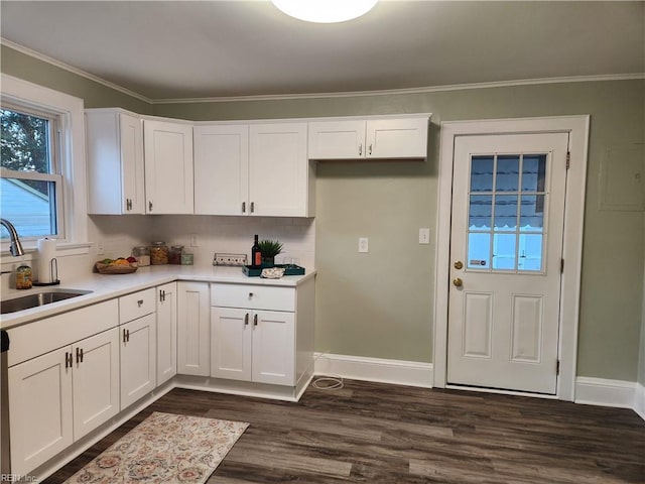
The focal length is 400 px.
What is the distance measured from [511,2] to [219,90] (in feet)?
7.41

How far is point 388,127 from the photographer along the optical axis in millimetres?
3000

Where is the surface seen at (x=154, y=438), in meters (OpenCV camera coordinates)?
(-1.03, 1.20, 2.48)

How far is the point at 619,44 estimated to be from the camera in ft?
7.68

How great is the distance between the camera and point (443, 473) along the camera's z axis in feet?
7.24

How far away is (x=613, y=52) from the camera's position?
8.06 feet

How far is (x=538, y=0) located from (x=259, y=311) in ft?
8.13

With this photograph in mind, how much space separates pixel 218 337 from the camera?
3.11 m

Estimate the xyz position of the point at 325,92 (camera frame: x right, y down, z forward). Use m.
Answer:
(0.02, -1.23, 3.31)

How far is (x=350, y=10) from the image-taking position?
1.75 metres

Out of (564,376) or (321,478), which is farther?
(564,376)

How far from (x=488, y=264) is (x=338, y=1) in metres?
2.26

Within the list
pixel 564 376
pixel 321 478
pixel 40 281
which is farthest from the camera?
pixel 564 376

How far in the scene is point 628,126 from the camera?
2.88m

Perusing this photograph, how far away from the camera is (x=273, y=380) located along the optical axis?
3.02 meters

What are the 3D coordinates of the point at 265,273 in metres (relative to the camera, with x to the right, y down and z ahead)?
(-0.43, 0.24, 3.05)

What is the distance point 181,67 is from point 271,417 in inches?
98.7

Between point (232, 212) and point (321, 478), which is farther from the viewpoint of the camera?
point (232, 212)

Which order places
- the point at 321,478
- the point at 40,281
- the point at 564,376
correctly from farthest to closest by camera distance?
the point at 564,376 > the point at 40,281 > the point at 321,478

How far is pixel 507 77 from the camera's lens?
2.92 m

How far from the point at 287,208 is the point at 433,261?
125 centimetres

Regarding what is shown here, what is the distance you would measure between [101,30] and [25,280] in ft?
5.11

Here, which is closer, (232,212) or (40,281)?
(40,281)
